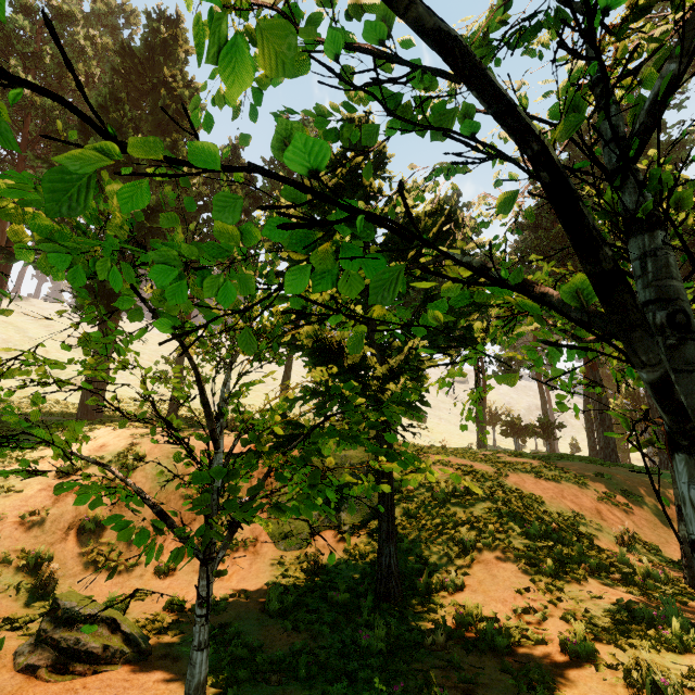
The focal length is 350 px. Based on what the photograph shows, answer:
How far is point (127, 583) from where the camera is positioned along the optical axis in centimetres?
910

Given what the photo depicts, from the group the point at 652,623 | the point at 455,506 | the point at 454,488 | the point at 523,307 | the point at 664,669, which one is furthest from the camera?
the point at 454,488

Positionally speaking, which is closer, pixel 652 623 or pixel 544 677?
pixel 544 677

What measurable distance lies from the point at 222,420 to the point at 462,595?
822 centimetres

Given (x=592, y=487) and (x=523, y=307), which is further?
(x=592, y=487)

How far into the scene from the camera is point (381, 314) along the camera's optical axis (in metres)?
2.76

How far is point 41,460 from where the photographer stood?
1224cm

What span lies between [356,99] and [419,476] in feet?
9.83

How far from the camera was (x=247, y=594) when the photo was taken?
8633 mm

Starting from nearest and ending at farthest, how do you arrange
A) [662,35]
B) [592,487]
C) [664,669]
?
[662,35]
[664,669]
[592,487]

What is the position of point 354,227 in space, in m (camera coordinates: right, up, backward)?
(0.03, 0.48, -1.39)

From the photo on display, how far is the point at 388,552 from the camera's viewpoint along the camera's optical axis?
8539 millimetres

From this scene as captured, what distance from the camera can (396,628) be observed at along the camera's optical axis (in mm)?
7023

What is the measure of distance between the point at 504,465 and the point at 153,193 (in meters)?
30.5

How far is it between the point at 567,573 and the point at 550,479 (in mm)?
8533

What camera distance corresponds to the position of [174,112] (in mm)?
24250

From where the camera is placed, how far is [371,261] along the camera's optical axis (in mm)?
1491

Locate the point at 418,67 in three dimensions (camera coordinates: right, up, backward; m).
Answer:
(0.41, 1.60, -1.99)

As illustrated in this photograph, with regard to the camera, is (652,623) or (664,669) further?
(652,623)

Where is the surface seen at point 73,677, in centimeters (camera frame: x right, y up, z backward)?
(-363, -437, -461)

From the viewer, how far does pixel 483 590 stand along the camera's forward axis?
8430mm

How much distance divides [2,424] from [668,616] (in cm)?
2500

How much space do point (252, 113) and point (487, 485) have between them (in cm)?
1442
